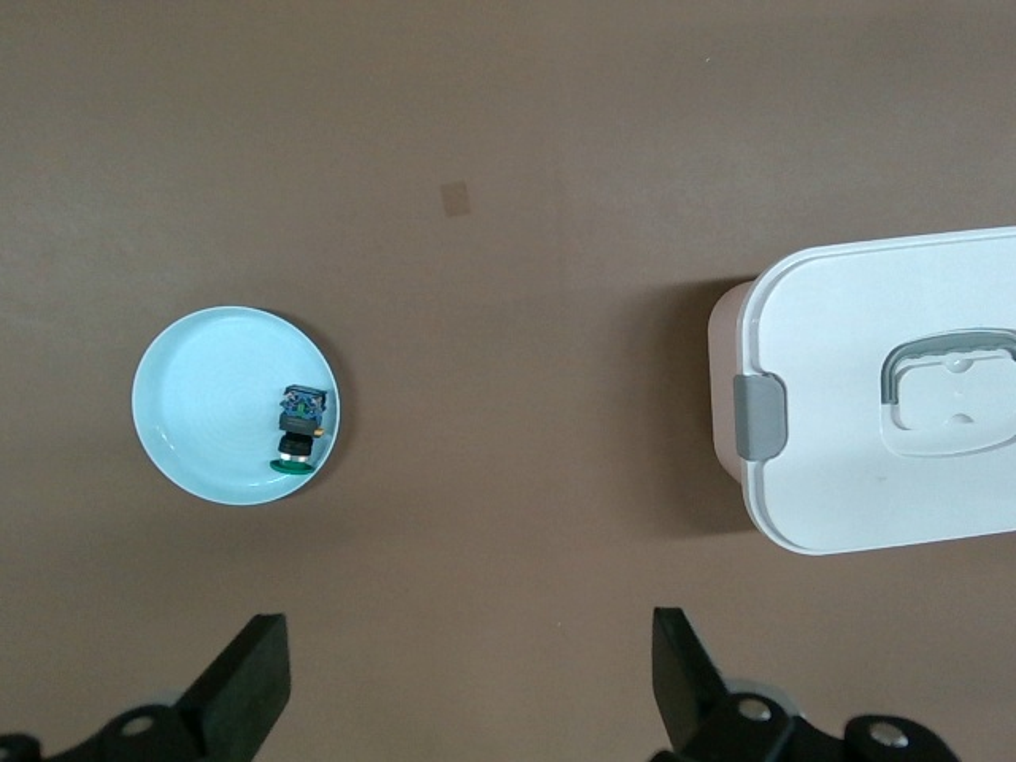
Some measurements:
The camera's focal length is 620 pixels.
| the pale blue plate at (208, 407) physical width | 186 mm |
| depth at the pale blue plate at (208, 407) | 574 mm |
| the white lidded box at (889, 413) camera distance | 466 mm |
